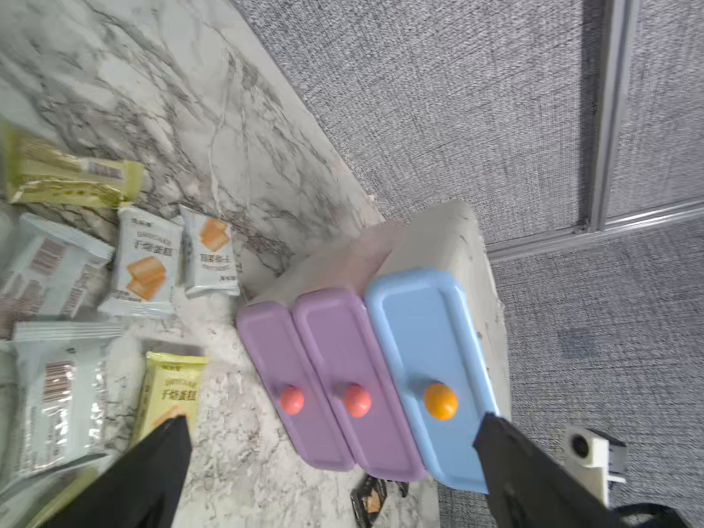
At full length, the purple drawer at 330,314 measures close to 19.4cm.
